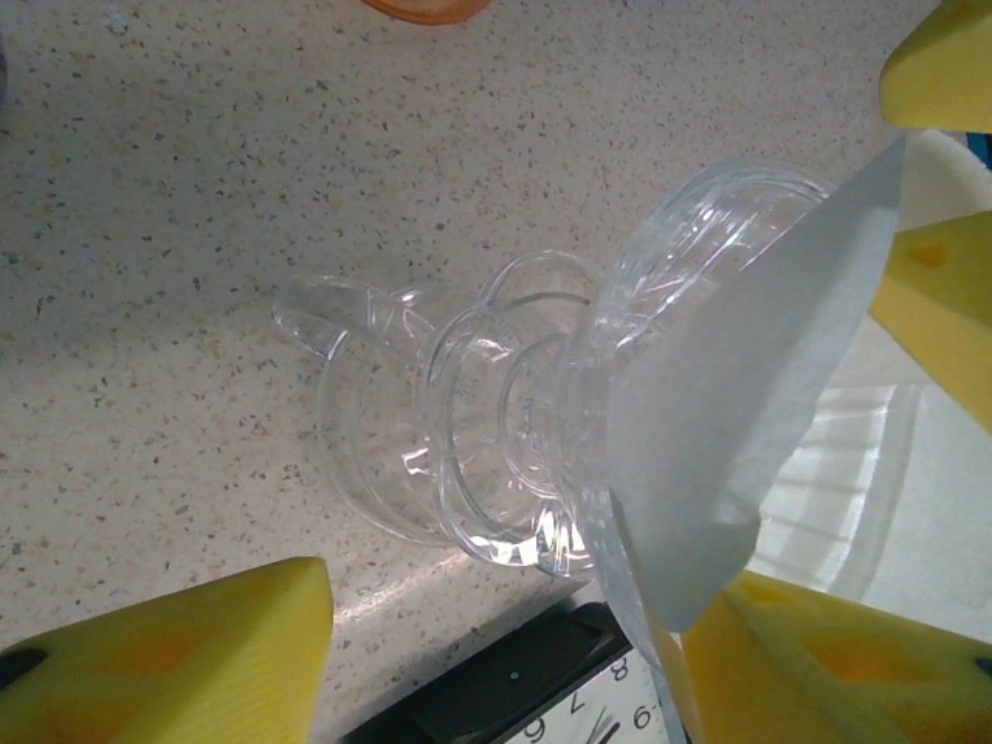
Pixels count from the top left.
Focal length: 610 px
> With image x growing to the right, if the target is the dripper located at (496, 434) and the gripper is at the filter located at (744, 419), is the error (target x minus gripper x) negative or positive?
Negative
> Is the right half of the image free of the filter located at (744, 419)?
No
> If the camera fired its flash, would the dripper located at (496, 434) catch more of that light than the filter located at (744, 419)?
No
